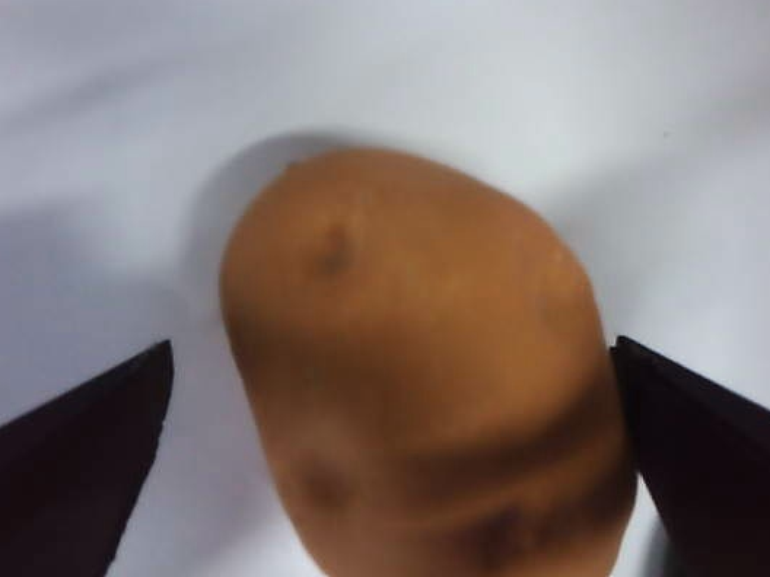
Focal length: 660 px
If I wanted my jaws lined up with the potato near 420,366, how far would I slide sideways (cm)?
Probably 0.4 cm right.
